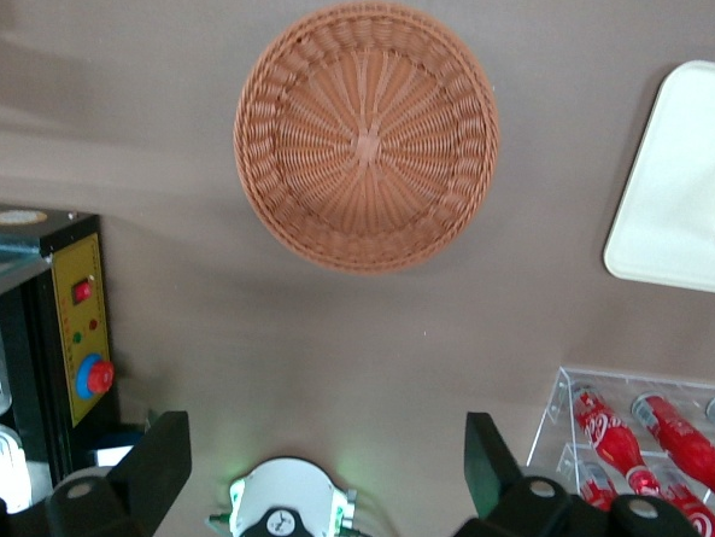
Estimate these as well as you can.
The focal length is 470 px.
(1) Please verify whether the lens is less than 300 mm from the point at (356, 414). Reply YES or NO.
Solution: NO
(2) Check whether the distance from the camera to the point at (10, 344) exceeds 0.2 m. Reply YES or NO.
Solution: YES
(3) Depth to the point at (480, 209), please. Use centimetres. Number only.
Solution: 59.4
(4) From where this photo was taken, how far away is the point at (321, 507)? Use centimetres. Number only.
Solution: 67.9
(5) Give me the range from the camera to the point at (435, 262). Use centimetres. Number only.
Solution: 62.0
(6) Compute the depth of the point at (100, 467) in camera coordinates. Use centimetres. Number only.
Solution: 65.6
